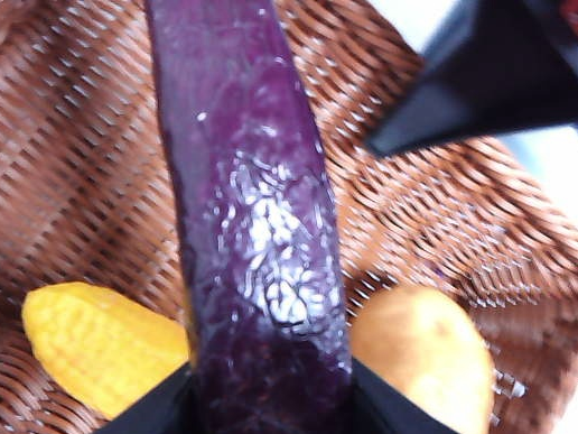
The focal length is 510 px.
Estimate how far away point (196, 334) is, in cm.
9.5
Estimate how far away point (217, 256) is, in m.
0.092
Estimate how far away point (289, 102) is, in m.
0.096
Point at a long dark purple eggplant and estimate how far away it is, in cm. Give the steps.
Pixel: (244, 151)
Endpoints: (184, 275), (337, 256)
Apparent size = √((337 − 184)² + (275 − 256)²) = 154 px
True size ≈ 2.9 cm
Depth = focal length × true size / apparent size = 510 × 2.9 / 154 = 9.6 cm
